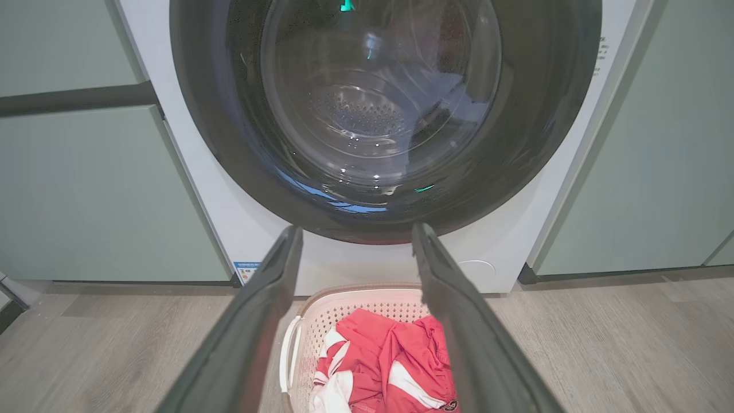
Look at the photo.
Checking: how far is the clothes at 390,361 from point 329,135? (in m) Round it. 0.39 metres.
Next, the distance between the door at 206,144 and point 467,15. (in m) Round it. 0.36 metres.
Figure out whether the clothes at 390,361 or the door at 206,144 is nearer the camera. The door.
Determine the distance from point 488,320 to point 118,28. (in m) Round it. 0.47 metres.
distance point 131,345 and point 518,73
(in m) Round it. 0.89 metres.
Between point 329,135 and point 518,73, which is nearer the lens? Point 518,73.
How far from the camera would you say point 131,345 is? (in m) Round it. 0.61 metres.
